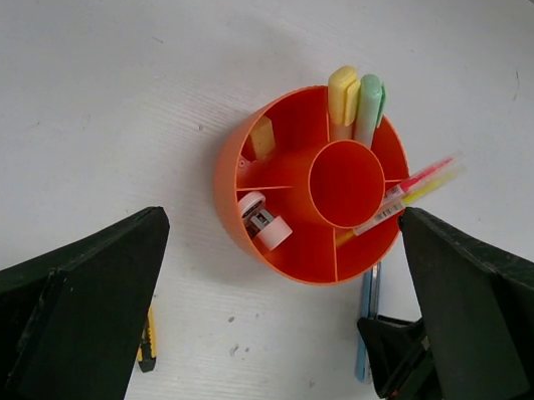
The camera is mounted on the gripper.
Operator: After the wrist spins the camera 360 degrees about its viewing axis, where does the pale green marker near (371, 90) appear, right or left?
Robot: right
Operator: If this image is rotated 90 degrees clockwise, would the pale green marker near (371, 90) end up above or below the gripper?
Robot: below
